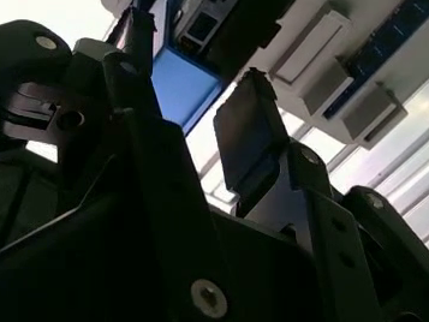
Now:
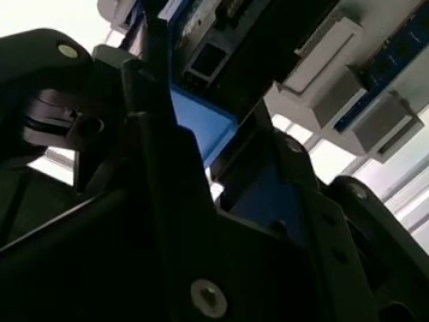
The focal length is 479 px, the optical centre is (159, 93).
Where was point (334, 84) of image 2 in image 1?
[324, 74]
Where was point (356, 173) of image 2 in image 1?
[346, 161]
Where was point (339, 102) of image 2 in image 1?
[327, 91]
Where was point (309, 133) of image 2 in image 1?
[300, 122]
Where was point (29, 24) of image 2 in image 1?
[35, 16]
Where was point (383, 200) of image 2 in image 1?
[373, 185]
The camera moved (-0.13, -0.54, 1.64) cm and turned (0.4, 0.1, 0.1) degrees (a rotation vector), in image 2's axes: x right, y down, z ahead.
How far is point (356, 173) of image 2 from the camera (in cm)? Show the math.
Same point in image 1: (346, 161)
Lens distortion: small
Corrected for the turn = (346, 161) rotated by (-0.4, -0.1, -0.1) degrees = (345, 164)
Parallax in x = 345 - 356 = -11 px
Pixels from centre = 345 - 159 = 186 px
Depth = (focal length * move right - pixels from centre * move ahead) / parallax = (479 * (-0.13) - 186 * 1.64) / (-11) = (-62.27 - 305.04) / (-11) = -367.31 / (-11) = 33.4 cm
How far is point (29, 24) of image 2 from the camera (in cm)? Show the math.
Same point in image 1: (35, 16)
Lens distortion: small
Corrected for the turn = (35, 16) rotated by (-0.4, -0.1, -0.1) degrees = (34, 20)
Parallax in x = 34 - 29 = 5 px, too small to triangulate
Depth ≈ 28.9 cm
